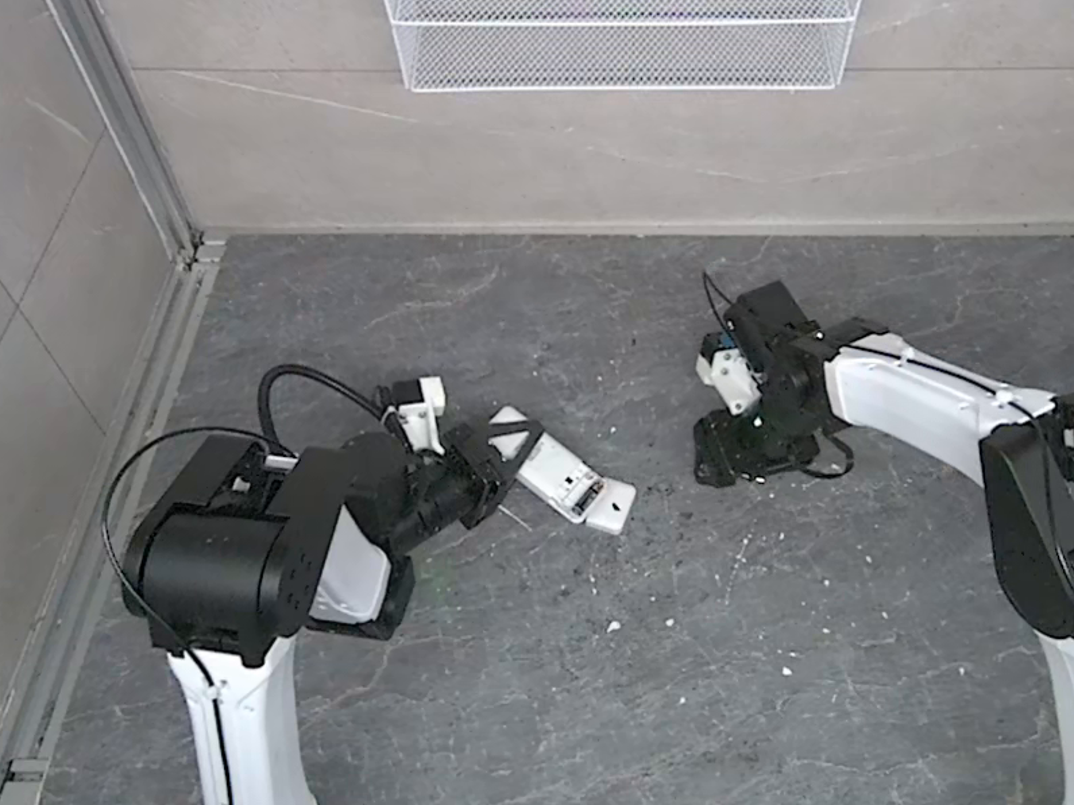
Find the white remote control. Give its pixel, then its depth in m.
(555, 471), 0.941 m
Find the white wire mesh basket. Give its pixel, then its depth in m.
(775, 10), 0.899 m
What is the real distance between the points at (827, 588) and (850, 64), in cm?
50.1
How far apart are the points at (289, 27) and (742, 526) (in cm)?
70.0
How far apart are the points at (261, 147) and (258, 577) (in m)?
0.739
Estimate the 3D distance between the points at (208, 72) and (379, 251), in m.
0.278
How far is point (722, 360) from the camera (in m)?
0.957
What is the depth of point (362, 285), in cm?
118.1
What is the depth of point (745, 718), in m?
0.860
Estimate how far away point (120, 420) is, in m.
1.115
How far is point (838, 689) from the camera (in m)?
0.875
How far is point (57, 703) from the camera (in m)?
0.884
